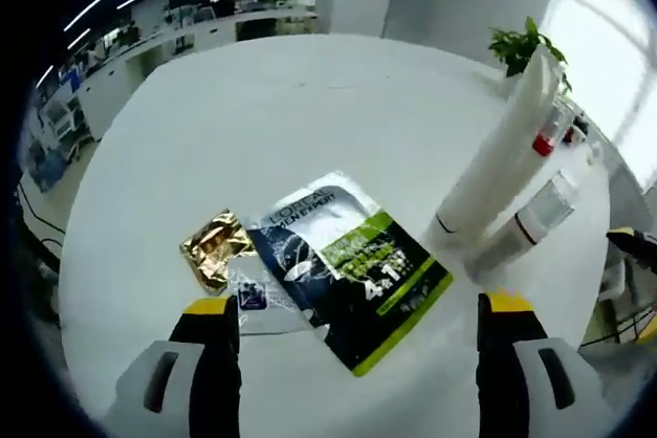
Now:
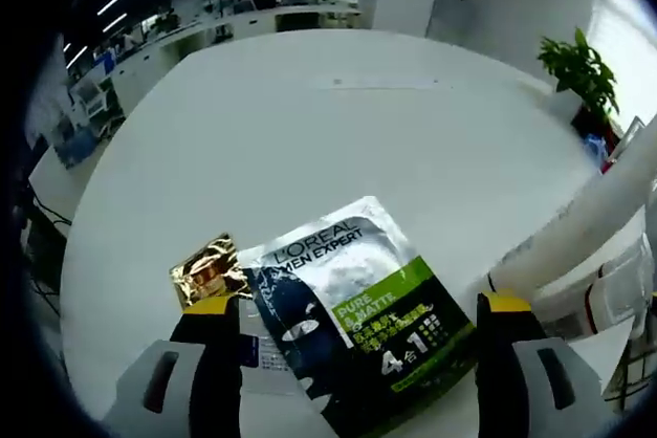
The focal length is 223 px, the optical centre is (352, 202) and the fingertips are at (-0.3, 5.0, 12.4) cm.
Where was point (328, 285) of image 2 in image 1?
[315, 234]
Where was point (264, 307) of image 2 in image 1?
[266, 257]
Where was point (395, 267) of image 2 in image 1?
[364, 218]
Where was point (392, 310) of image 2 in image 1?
[366, 249]
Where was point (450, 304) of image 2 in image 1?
[411, 243]
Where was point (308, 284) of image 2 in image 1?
[299, 235]
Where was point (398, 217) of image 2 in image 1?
[362, 183]
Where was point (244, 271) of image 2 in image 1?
[247, 233]
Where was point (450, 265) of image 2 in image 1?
[407, 215]
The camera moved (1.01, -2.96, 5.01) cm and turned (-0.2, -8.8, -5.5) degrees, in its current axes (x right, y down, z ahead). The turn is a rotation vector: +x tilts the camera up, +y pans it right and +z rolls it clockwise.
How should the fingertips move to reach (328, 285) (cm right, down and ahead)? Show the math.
Match in image 1: (315, 234)
Lens distortion: too large to triangulate
Depth by eye: about 13.7 cm
Right of the camera: about -1.5 cm
Down from the camera: about 5.4 cm
Offset = (right, down, depth) - fingertips = (-1.5, 5.4, 13.7) - (-0.3, 5.0, 12.4) = (-1.2, 0.4, 1.3) cm
Would closing now pinch that exact spot? maybe
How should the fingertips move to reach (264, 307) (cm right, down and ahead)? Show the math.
Match in image 1: (266, 257)
Lens distortion: too large to triangulate
Depth by eye: about 12.3 cm
Right of the camera: about -5.7 cm
Down from the camera: about 6.7 cm
Offset = (right, down, depth) - fingertips = (-5.7, 6.7, 12.3) - (-0.3, 5.0, 12.4) = (-5.4, 1.7, -0.1) cm
Would closing now pinch that exact spot? no
